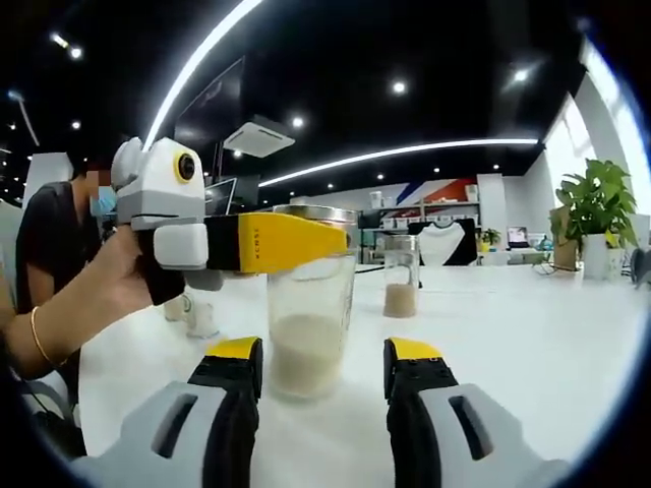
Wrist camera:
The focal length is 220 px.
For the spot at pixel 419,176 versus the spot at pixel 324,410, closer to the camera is the spot at pixel 324,410.
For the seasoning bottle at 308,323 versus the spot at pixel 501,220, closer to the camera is the seasoning bottle at 308,323.
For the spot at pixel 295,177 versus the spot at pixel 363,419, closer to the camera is the spot at pixel 363,419.
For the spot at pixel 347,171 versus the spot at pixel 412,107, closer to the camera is the spot at pixel 412,107.
